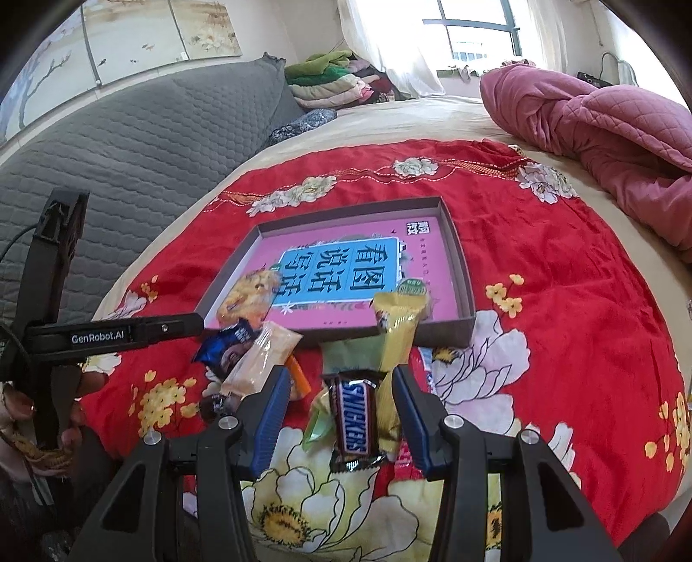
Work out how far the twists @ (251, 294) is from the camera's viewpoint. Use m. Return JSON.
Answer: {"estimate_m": 0.283}
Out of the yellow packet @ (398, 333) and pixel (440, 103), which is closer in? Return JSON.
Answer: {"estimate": "yellow packet @ (398, 333)"}
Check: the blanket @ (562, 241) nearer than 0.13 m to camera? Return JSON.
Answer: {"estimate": false}
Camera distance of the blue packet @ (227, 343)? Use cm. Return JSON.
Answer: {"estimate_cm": 20.8}
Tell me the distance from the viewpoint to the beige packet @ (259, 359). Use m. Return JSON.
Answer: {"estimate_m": 0.191}
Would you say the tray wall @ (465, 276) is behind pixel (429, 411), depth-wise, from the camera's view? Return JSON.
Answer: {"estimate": true}
